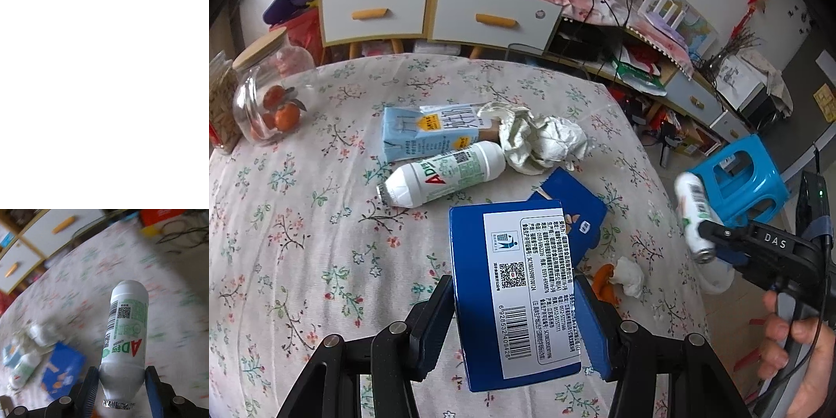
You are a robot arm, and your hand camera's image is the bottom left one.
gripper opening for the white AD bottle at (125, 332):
33 millimetres
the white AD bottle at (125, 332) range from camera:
114 millimetres
